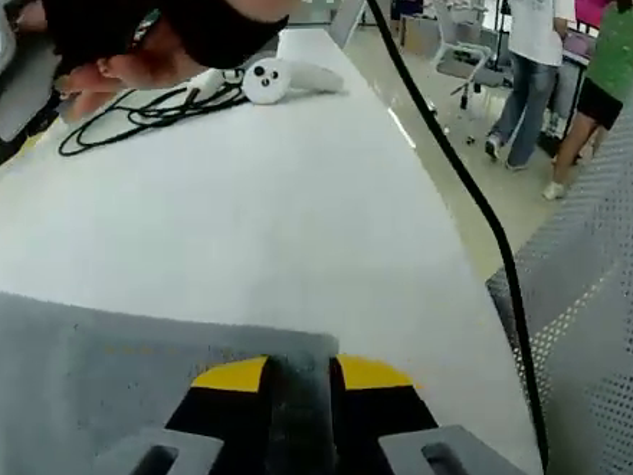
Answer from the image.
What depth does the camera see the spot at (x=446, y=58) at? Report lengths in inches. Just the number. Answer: 68.0
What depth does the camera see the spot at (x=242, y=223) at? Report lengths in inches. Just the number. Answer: 7.8
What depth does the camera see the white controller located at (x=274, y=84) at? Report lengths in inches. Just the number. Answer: 13.8
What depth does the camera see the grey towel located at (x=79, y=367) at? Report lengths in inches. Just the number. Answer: 4.5
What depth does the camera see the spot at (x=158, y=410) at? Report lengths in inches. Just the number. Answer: 4.2
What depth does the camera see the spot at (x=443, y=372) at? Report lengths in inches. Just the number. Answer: 4.8
